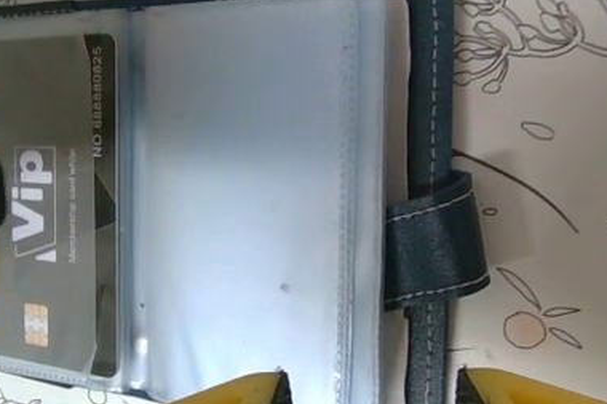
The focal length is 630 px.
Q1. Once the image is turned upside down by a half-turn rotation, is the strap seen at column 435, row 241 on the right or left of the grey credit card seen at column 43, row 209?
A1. left

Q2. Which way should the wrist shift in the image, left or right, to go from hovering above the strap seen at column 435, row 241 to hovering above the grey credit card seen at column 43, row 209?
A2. left

